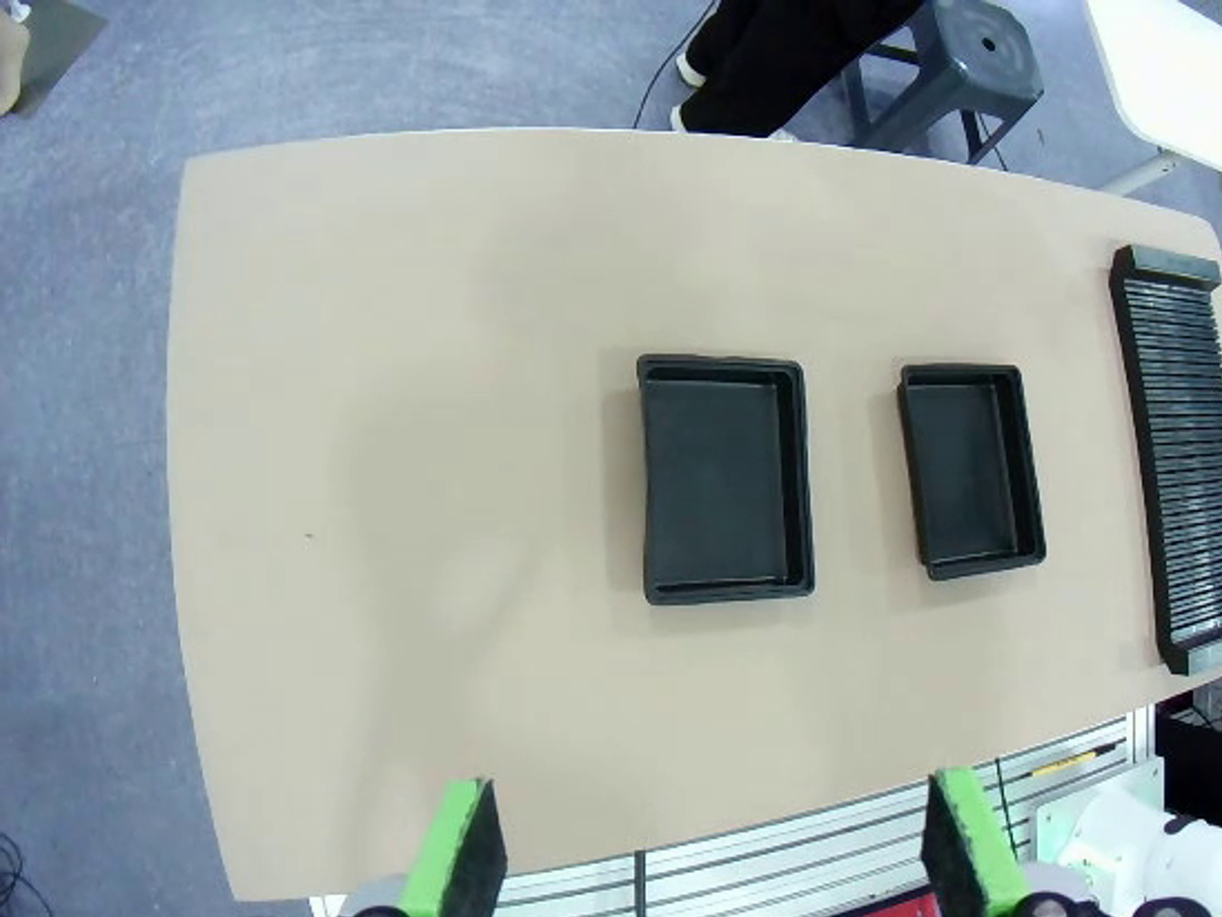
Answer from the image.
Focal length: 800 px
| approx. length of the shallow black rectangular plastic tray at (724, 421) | 0.19 metres |
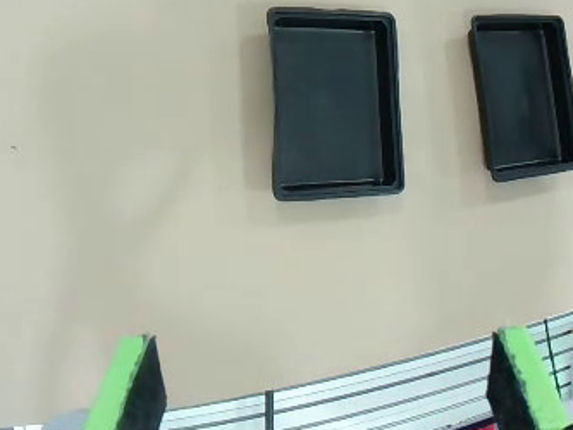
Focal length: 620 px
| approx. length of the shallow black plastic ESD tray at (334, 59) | 0.19 metres |
